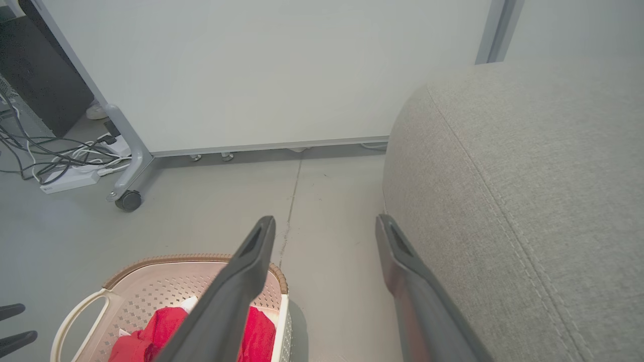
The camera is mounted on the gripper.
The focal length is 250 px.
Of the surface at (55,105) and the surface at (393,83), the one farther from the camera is the surface at (55,105).
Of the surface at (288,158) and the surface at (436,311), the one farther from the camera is the surface at (288,158).
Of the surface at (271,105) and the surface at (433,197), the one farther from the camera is the surface at (271,105).
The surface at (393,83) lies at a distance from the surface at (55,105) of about 157.0 cm.
